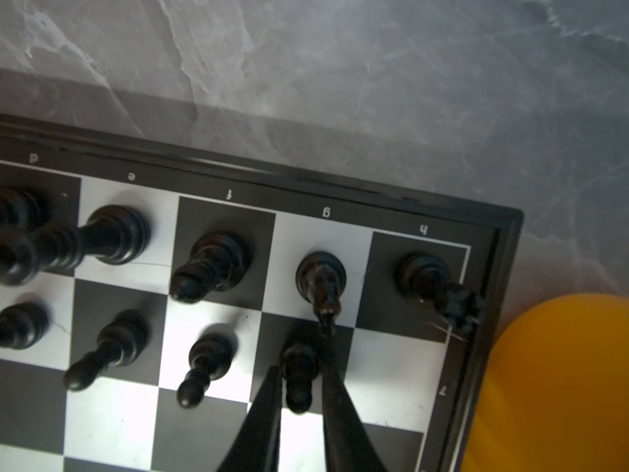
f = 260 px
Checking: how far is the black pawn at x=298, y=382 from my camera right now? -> 3.4 inches.
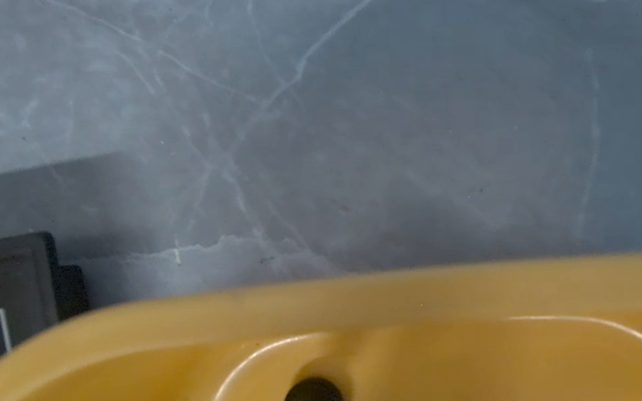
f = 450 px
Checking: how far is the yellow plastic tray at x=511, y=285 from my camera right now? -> 1.8 inches.
